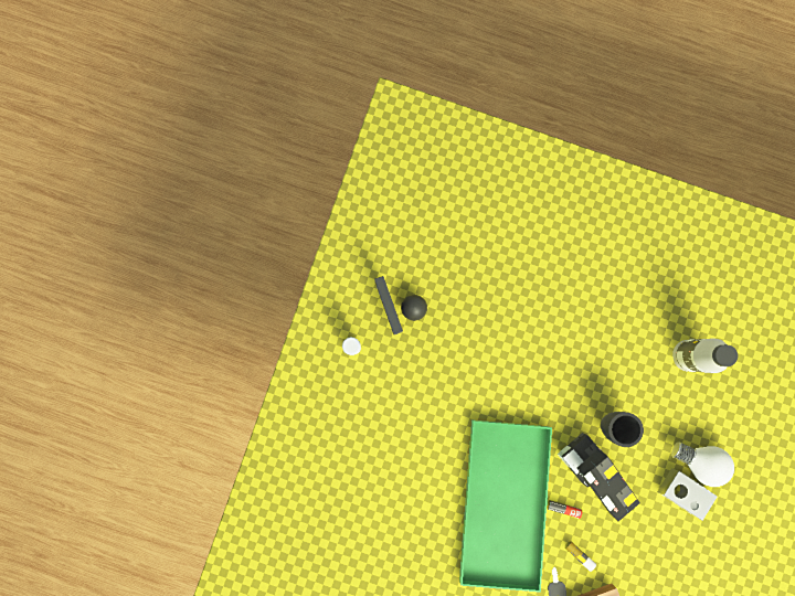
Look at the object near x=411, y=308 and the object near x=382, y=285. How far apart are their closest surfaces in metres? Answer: 0.009
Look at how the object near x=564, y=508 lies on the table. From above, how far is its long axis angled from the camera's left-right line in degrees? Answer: 16
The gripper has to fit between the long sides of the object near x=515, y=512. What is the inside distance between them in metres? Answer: 0.113
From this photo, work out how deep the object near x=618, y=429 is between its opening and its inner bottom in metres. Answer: 0.074
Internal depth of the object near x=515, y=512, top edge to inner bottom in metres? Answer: 0.020
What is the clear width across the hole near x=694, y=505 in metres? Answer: 0.013
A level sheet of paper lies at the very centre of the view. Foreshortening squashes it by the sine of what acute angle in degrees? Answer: 86
